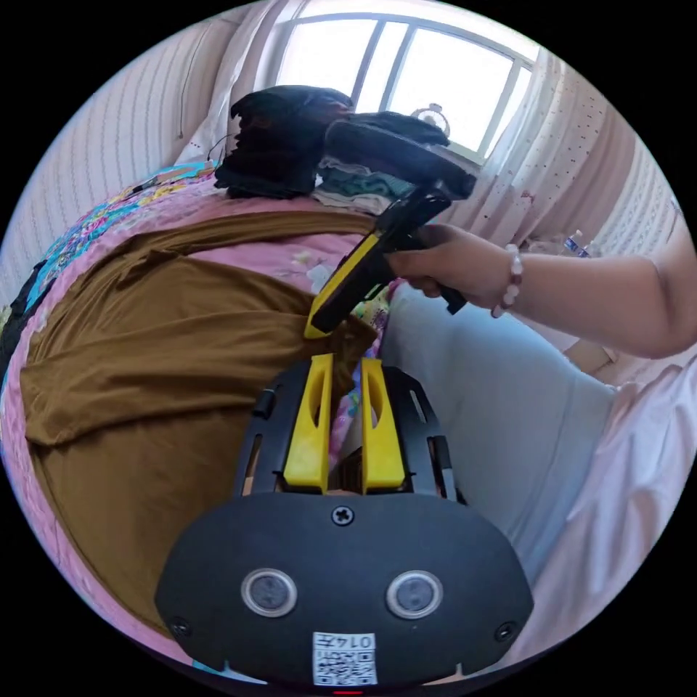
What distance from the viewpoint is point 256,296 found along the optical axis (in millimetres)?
246

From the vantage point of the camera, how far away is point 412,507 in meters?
0.047

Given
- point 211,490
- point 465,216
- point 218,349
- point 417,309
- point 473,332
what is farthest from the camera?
point 465,216

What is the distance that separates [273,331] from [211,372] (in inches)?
3.27

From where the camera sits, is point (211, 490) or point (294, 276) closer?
point (211, 490)

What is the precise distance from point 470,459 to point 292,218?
1.796ft

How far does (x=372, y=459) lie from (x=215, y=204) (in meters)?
0.735

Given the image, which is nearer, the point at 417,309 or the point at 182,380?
the point at 182,380

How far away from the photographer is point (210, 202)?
16.75 inches

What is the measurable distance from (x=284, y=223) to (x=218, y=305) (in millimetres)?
267

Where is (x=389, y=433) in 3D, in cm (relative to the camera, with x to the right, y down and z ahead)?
(1.5, 3.0, 7.6)

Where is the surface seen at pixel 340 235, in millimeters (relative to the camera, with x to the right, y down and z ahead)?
(-26, -259, 397)

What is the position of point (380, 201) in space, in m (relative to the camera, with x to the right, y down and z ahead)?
(0.080, -0.431, 0.473)

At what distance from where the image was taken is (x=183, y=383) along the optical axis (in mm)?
162

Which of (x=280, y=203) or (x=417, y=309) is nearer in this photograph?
(x=417, y=309)

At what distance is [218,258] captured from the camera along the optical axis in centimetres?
27.5

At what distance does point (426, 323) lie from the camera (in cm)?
30.2

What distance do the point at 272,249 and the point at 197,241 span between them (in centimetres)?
16.3

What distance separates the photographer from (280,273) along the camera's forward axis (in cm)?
28.7

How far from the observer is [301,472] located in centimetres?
6.1

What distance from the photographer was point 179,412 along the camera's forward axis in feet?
0.495

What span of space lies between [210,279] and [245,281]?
0.062m

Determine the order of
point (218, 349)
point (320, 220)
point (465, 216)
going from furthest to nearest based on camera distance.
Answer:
point (465, 216) → point (320, 220) → point (218, 349)
